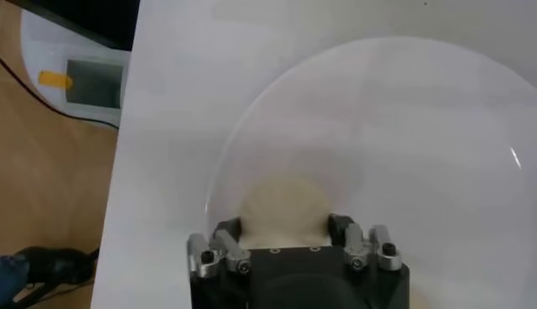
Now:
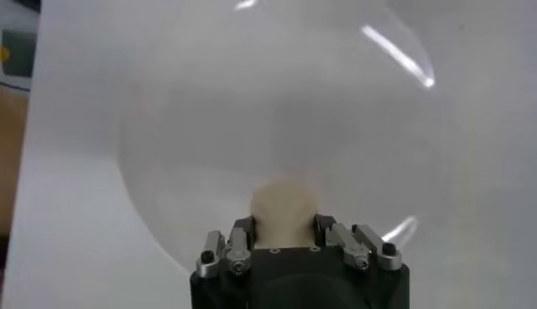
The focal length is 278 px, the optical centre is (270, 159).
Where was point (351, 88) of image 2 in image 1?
[470, 175]
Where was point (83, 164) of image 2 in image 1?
[161, 251]
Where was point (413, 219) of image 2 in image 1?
out of view
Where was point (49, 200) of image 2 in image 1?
[125, 289]
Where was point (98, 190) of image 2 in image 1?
[176, 281]
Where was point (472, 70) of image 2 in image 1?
out of view
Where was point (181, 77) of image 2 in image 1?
[273, 160]
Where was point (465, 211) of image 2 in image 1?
out of view
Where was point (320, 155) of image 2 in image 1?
[429, 254]
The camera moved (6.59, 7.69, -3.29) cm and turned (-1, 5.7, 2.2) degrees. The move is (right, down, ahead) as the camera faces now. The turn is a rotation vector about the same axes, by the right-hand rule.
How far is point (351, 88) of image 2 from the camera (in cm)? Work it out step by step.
Same point in image 1: (470, 175)
Lens distortion: small
Corrected for the turn = (470, 175) rotated by (1, -5.7, -2.2) degrees = (431, 163)
Shift in x = 431 - 351 = 80 px
Pixels from centre = 431 - 270 = 161 px
Depth = (focal length * move right - pixels from centre * move ahead) / shift = (278 * 6.59 - 161 * (-3.29)) / 80 = (1832.02 - (-529.69)) / 80 = 2361.71 / 80 = 29.5 cm
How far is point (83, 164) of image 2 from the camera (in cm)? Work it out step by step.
Same point in image 1: (161, 251)
Lens distortion: small
Corrected for the turn = (161, 251) rotated by (1, -5.7, -2.2) degrees = (132, 254)
Shift in y = 254 - 164 = 90 px
Pixels from centre = 254 - 159 = 95 px
Depth = (focal length * move down - pixels from centre * move ahead) / shift = (278 * 7.69 - 95 * (-3.29)) / 90 = (2137.82 - (-312.55)) / 90 = 2450.37 / 90 = 27.2 cm
